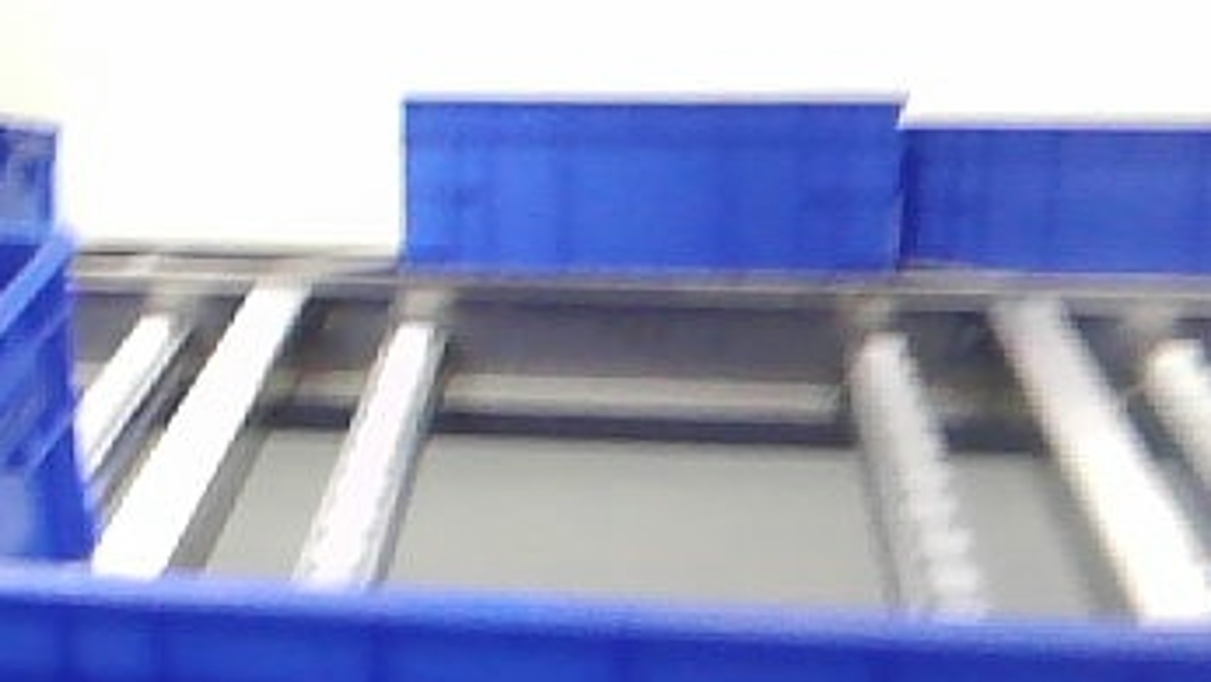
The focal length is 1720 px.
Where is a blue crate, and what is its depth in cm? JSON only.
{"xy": [516, 183], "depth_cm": 150.3}
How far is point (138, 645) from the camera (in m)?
0.500
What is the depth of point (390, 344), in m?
1.131
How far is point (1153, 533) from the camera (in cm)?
80.8
